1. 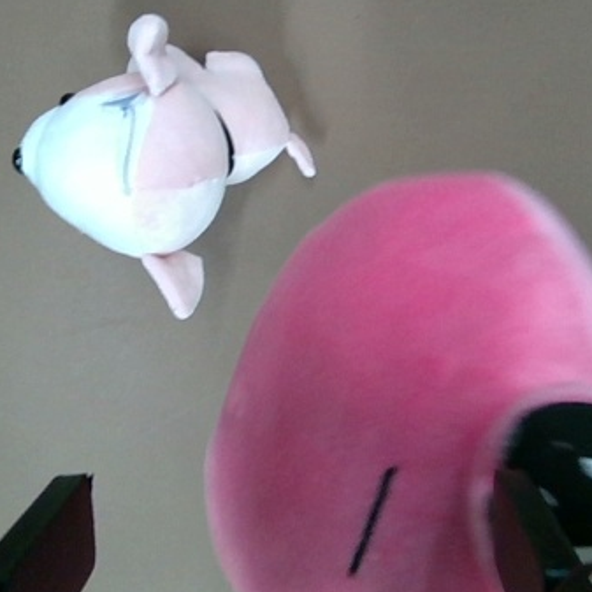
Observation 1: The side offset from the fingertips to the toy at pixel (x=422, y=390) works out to 30 mm to the right.
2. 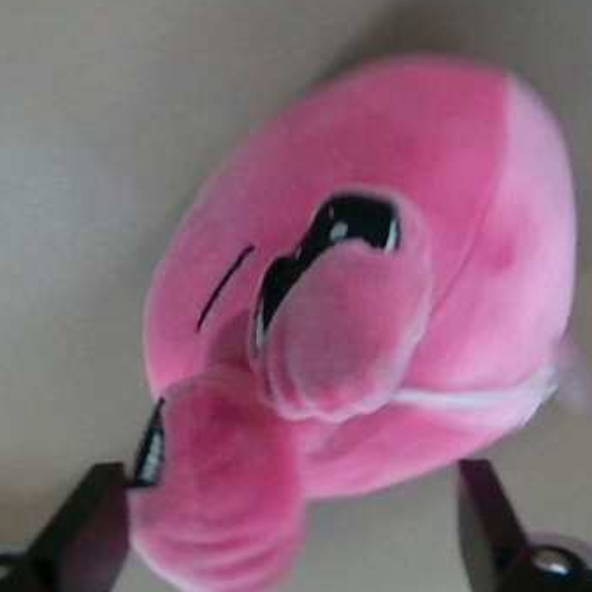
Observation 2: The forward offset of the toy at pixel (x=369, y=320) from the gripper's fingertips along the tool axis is 16 mm.
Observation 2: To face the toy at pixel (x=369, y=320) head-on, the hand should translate 19 mm to the right and 36 mm up.
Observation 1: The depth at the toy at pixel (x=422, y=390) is 159 mm.
